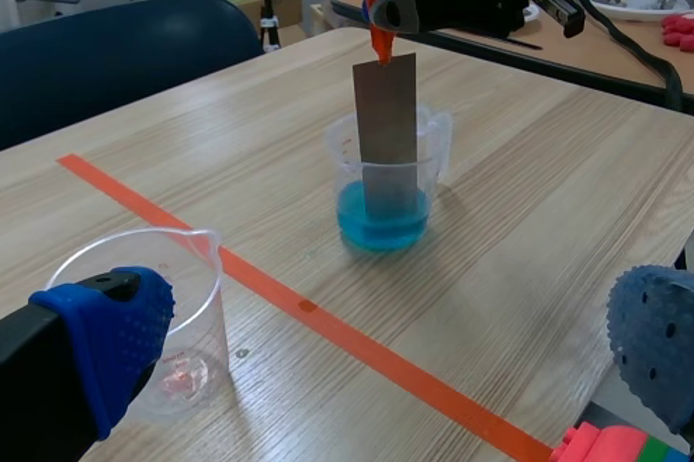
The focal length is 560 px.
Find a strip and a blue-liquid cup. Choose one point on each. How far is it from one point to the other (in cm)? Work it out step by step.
Strip: pixel (519, 445), depth ≈ 31.3 cm
Blue-liquid cup: pixel (385, 221), depth ≈ 42.2 cm
Gap across the image ≈ 15.3 cm
Depth gap = 42.2 − 31.3 = 10.9 cm
Distance = √(gap across the image² + depth gap²) = √(15.3² + 10.9²) = 18.8 cm
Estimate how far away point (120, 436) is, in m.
0.318
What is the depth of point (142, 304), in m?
0.101
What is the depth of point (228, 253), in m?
0.444
